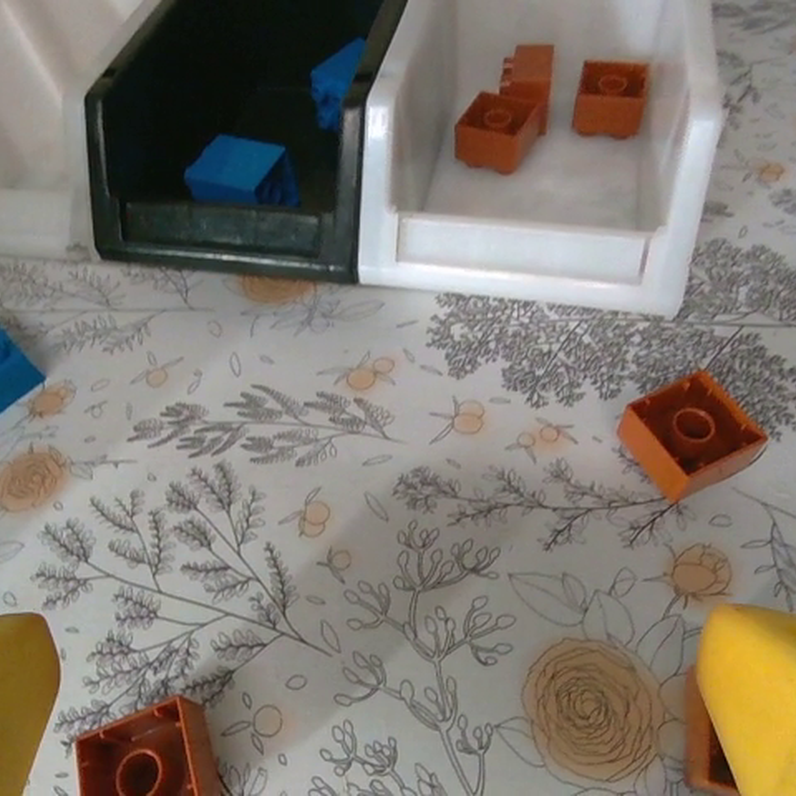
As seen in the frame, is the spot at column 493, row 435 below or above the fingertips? above
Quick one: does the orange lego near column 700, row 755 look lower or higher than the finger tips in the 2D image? lower
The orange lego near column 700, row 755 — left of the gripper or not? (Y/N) N
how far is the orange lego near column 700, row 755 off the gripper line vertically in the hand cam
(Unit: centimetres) 8.3 cm down
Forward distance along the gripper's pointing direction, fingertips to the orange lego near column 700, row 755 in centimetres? 4.1 cm
